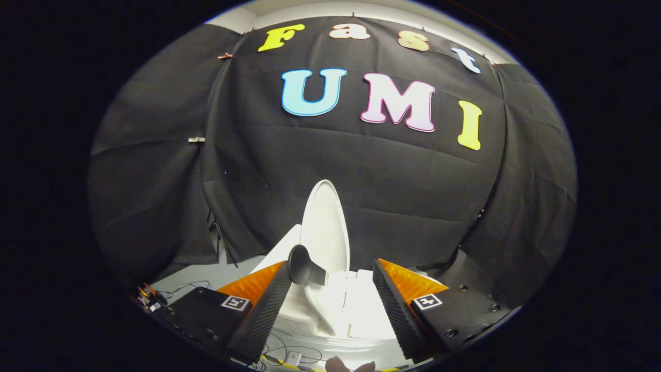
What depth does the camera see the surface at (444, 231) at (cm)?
90.2 cm

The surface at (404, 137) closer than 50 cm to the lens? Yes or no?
no

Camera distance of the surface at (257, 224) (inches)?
42.9 in

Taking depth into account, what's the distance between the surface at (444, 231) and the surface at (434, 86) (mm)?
1042 mm

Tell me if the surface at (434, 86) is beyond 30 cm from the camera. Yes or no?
yes

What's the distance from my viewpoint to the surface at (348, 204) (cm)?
93.0 cm

